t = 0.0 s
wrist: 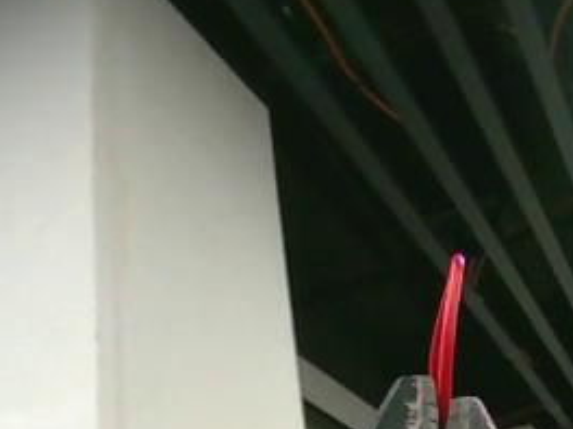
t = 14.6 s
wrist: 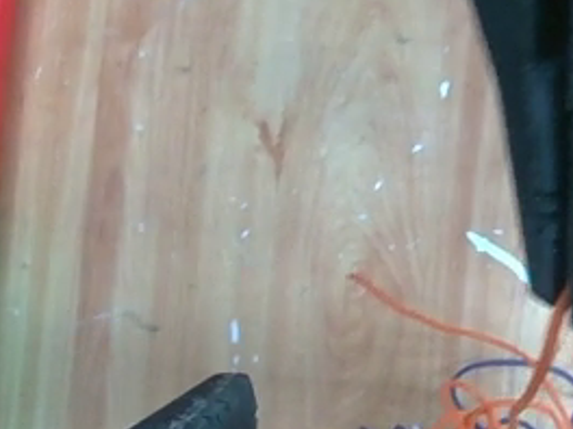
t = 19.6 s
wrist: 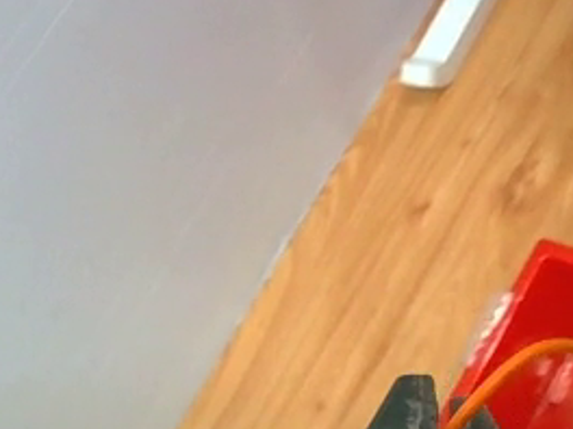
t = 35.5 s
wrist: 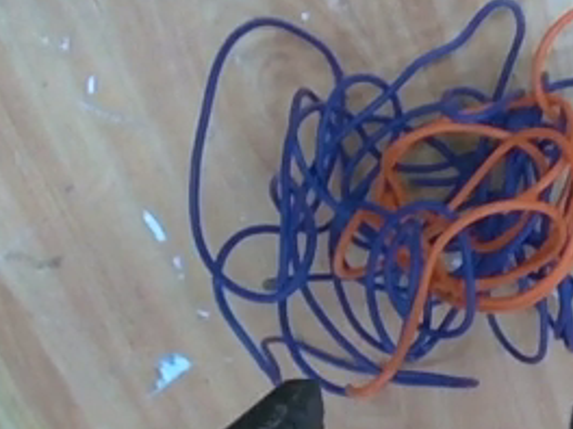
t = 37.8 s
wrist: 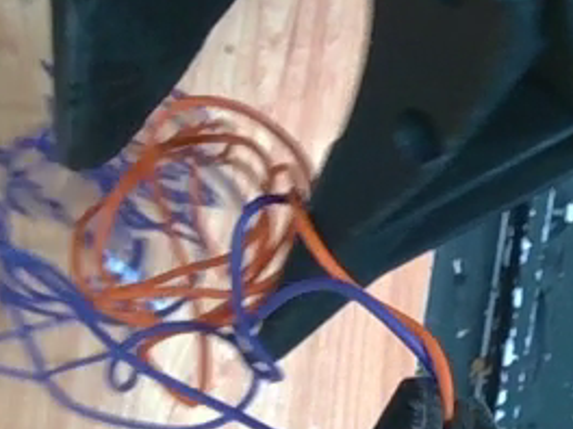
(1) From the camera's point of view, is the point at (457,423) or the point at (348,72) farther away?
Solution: The point at (348,72)
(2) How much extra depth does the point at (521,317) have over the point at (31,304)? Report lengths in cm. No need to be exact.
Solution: Approx. 5cm
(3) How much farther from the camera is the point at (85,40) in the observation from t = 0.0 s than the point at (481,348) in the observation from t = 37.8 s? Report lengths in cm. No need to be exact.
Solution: 111cm
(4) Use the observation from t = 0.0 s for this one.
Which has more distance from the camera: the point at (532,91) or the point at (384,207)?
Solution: The point at (384,207)
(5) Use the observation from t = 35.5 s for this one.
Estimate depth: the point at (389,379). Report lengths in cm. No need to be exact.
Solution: Approx. 24cm
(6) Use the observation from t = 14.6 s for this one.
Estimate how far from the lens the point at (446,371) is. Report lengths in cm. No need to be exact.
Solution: Approx. 35cm
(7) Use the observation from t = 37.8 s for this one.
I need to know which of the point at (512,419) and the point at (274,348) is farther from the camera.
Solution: The point at (512,419)
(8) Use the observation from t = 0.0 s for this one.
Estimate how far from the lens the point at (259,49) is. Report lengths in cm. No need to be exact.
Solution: Approx. 189cm
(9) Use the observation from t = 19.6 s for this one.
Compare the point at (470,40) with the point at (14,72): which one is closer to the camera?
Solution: The point at (14,72)
